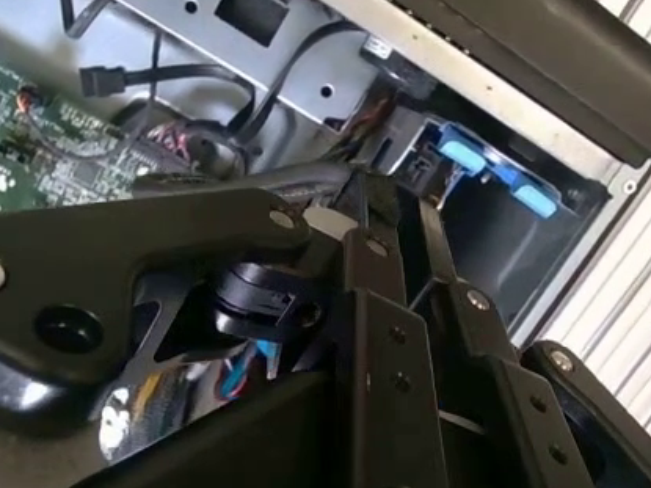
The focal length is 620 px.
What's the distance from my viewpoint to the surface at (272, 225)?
Looks like 11.0 centimetres.
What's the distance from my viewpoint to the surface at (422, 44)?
Looks like 18.5 centimetres.
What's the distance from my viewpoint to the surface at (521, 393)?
Looks like 9.0 centimetres.
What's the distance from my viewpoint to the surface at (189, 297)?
Looks like 10.5 centimetres.
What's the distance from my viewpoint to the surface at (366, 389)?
Looks like 7.8 centimetres.
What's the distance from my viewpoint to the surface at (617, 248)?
Looks like 39.7 centimetres.
